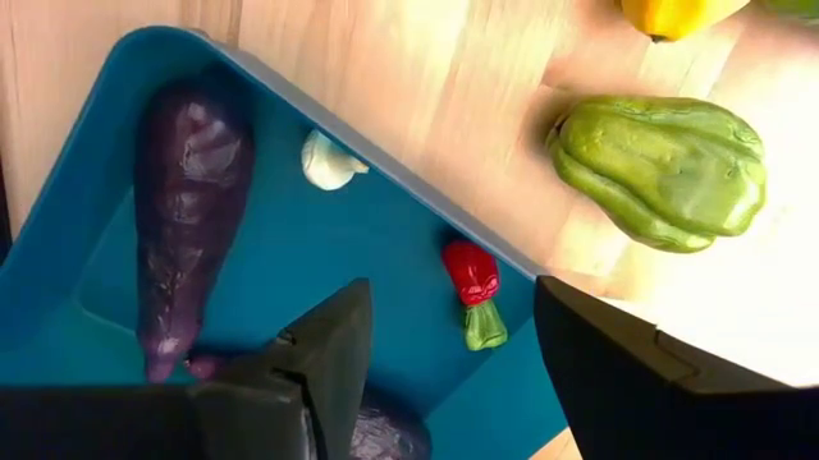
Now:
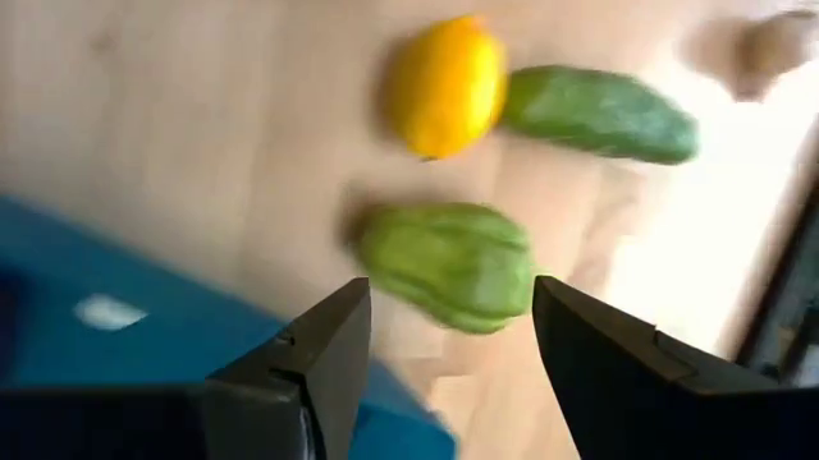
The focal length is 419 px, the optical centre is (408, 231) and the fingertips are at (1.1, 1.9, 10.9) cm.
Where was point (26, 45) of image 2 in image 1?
out of view
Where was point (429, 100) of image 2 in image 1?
out of view
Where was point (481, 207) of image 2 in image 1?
[710, 104]
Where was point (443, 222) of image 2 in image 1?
[663, 117]
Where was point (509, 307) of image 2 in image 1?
[726, 223]
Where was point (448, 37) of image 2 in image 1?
out of view
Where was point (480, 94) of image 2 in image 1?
out of view
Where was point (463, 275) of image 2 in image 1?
[678, 179]
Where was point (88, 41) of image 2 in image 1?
out of view
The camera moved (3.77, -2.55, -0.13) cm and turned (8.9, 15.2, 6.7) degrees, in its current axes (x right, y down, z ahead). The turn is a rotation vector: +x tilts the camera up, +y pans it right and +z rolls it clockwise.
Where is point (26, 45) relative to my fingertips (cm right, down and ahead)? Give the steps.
Same point in image 1: out of view, so can't triangulate
Depth ≈ 16.1 cm
Right of the camera ≈ -14.9 cm
Down from the camera ≈ -7.2 cm
Offset = (right, down, depth) − fingertips = (-14.9, -7.2, 16.1) − (1.1, 1.9, 10.9) = (-16.0, -9.1, 5.2) cm
Between the fingers? no
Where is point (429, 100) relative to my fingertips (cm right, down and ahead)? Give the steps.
Same point in image 1: out of view, so can't triangulate
Depth ≈ 18.9 cm
Right of the camera = (x − centre x) × depth / focal length = (429 − 408) × 18.9 / 419 = 0.9 cm
Down from the camera = (y − centre y) × depth / focal length = (100 − 231) × 18.9 / 419 = -5.9 cm
Offset = (right, down, depth) − fingertips = (0.9, -5.9, 18.9) − (1.1, 1.9, 10.9) = (-0.2, -7.8, 8.0) cm
Between the fingers? no
